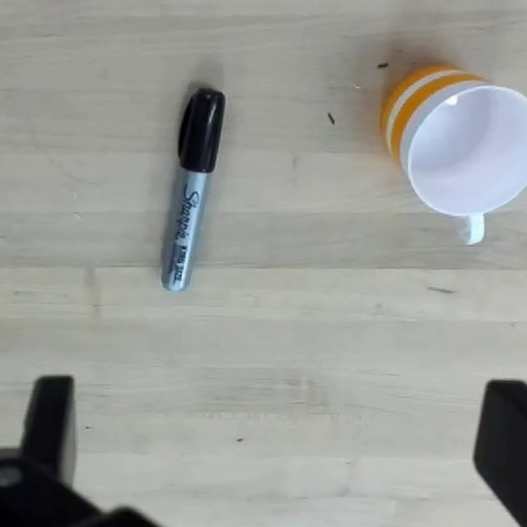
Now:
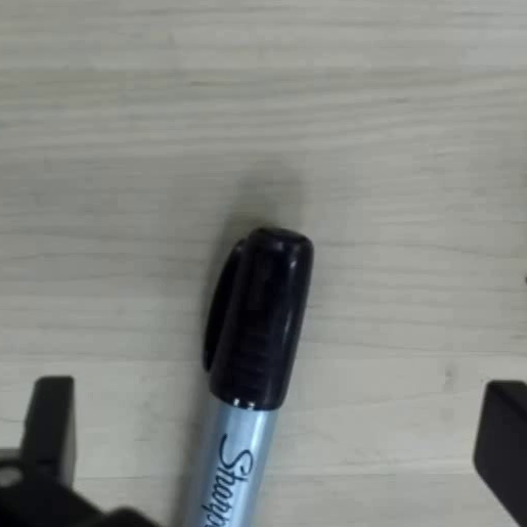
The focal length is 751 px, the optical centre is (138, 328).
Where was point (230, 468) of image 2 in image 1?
[189, 200]
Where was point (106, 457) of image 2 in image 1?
[133, 202]
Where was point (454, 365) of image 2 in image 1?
[297, 157]
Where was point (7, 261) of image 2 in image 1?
[89, 104]
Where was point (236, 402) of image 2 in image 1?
[192, 169]
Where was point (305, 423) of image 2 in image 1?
[226, 185]
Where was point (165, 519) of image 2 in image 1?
[161, 234]
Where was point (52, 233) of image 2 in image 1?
[109, 91]
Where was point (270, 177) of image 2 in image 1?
[208, 65]
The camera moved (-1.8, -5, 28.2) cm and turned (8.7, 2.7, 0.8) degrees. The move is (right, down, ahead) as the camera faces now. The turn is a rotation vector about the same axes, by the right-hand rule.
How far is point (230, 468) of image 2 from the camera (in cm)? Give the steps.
In image 1: (189, 200)
Lens distortion: small
Without the rotation = (189, 200) rotated by (-8.7, -2.7, -0.8) degrees = (152, 315)
Shift in y = 315 - 468 = -153 px
Pixels from centre = 315 - 328 = -13 px
Depth = (focal length * move down - pixels from centre * move ahead) / shift = (751 * (-5) - (-13) * 28.2) / (-153) = (-3755 - (-366.6)) / (-153) = -3388.4 / (-153) = 22.1 cm
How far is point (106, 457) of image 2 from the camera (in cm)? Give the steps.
In image 1: (133, 202)
Lens distortion: small
Without the rotation = (133, 202) rotated by (-8.7, -2.7, -0.8) degrees = (97, 317)
Shift in y = 317 - 457 = -140 px
Pixels from centre = 317 - 328 = -11 px
Depth = (focal length * move down - pixels from centre * move ahead) / shift = (751 * (-5) - (-11) * 28.2) / (-140) = (-3755 - (-310.2)) / (-140) = -3444.8 / (-140) = 24.6 cm
